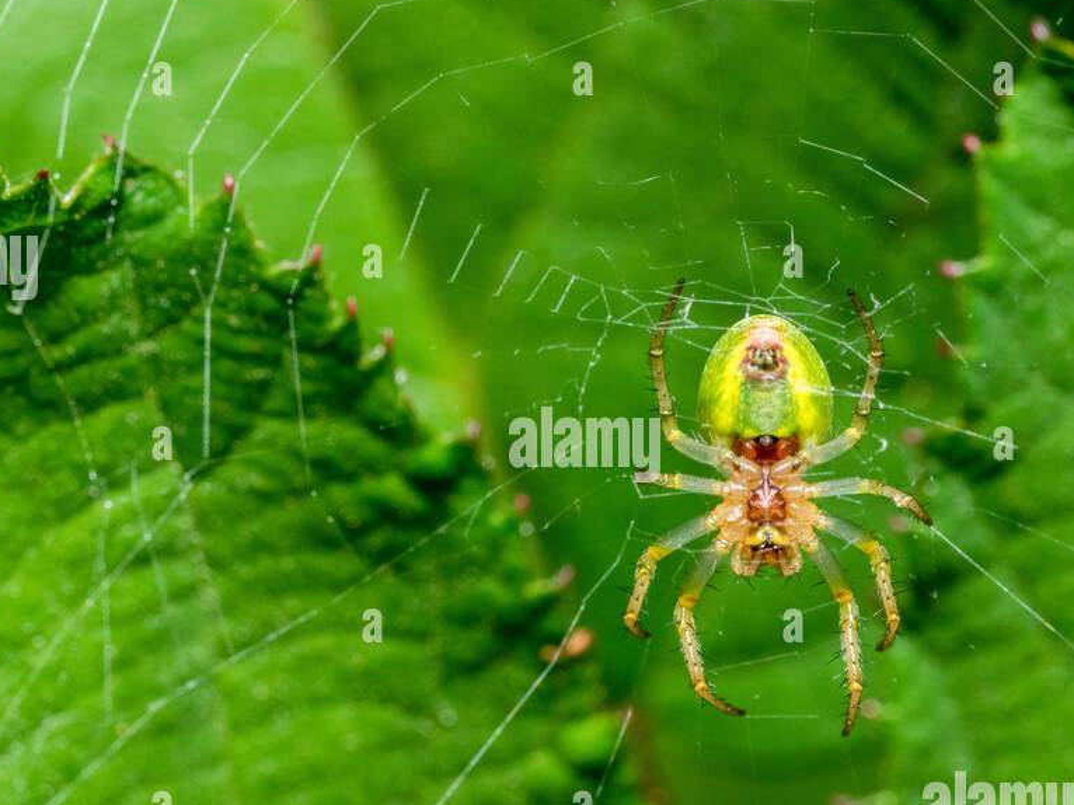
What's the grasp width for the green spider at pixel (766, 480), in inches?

0.3 inches

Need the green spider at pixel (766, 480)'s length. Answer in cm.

1.3 centimeters

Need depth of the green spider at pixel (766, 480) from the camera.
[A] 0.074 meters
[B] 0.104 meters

[A] 0.074 meters

